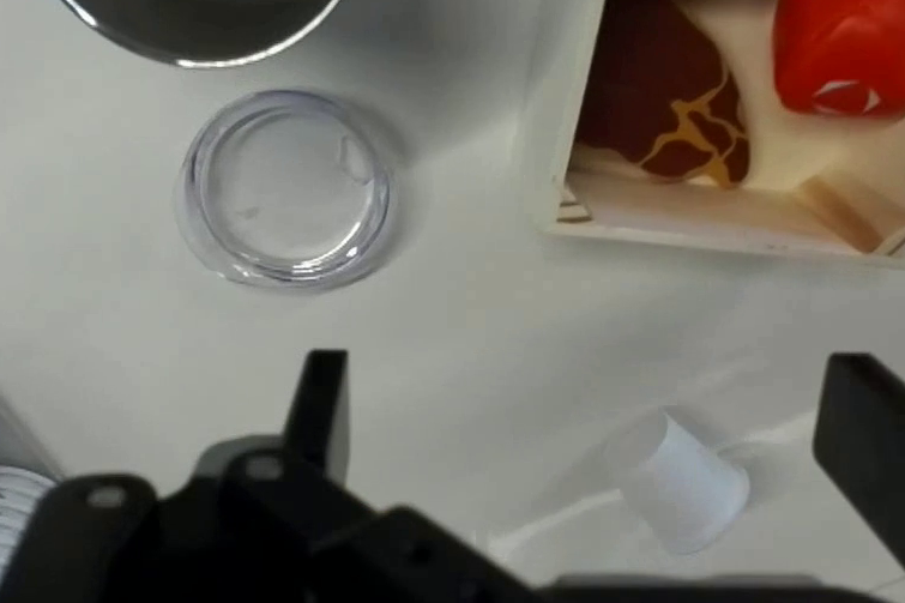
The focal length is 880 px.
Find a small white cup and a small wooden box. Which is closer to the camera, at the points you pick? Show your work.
Small white cup: at (685, 490), depth ≈ 38.7 cm
Small wooden box: at (721, 221), depth ≈ 31.0 cm
Compare the depths: 31.0 < 38.7
Closer: small wooden box
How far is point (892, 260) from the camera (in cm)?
29.8
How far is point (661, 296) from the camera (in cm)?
37.1
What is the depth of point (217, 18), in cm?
24.9
